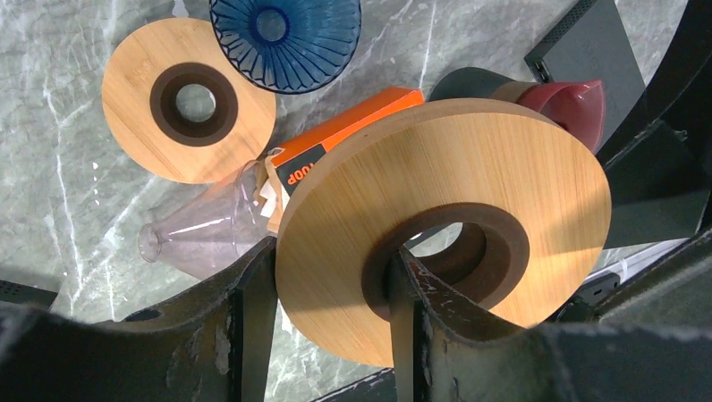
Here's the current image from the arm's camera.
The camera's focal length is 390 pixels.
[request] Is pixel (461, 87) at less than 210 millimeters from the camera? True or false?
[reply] False.
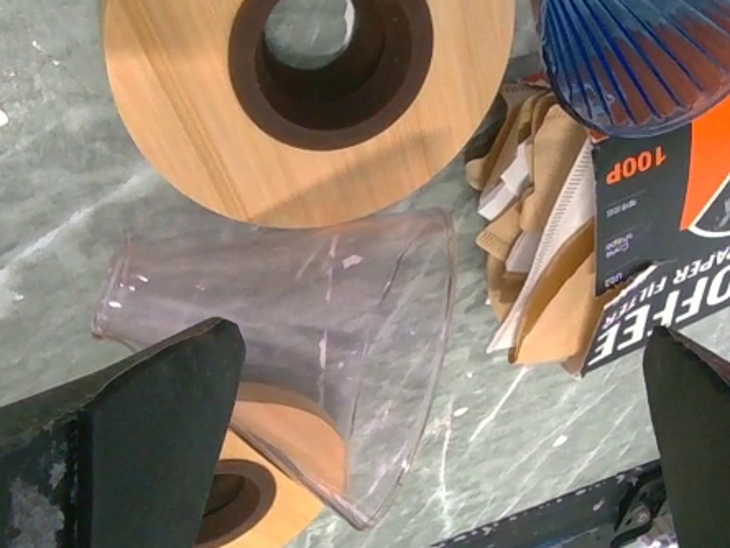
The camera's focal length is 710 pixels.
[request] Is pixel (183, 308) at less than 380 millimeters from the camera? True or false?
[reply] True.
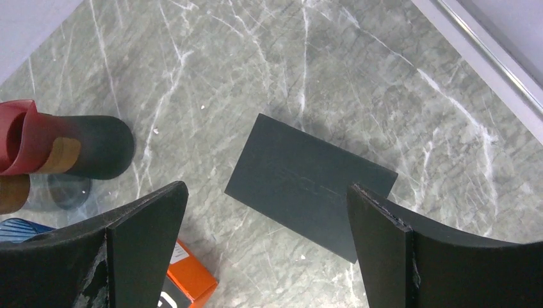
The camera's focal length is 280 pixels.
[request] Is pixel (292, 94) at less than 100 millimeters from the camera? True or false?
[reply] False.
